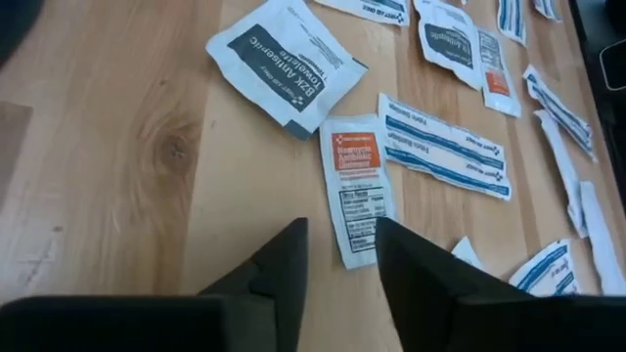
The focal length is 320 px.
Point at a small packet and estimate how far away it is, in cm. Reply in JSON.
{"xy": [286, 64], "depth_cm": 12.5}
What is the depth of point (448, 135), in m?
0.165
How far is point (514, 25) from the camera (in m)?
0.236
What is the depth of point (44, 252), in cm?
7.8
